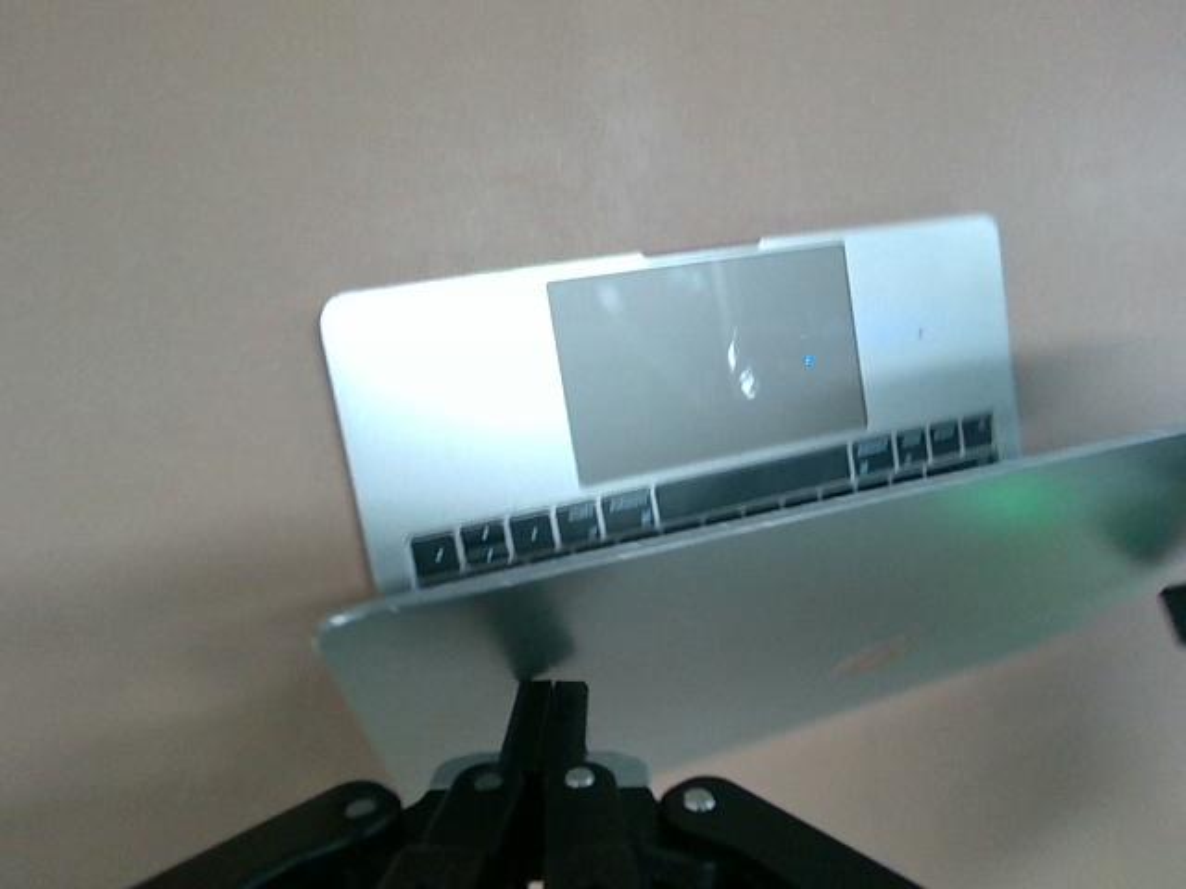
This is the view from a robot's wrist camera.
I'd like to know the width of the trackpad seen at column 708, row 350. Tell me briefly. Best guess: 8.2 cm.
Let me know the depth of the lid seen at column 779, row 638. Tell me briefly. Close to 21.3 cm.
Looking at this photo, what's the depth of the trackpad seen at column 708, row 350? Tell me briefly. About 30.2 cm from the camera.
